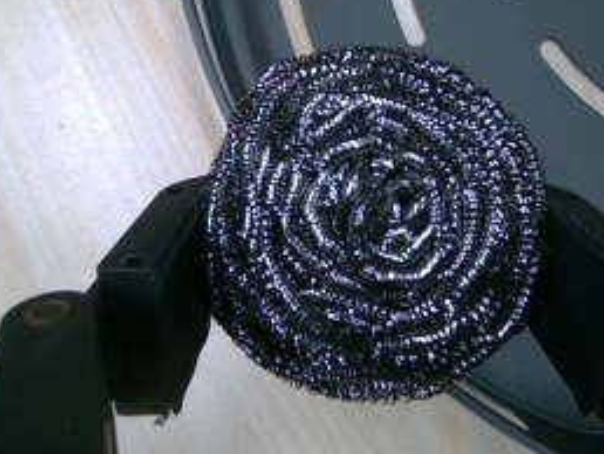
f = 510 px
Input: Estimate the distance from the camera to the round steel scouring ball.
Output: 0.067 m
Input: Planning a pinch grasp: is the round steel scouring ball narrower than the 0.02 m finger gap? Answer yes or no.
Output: no
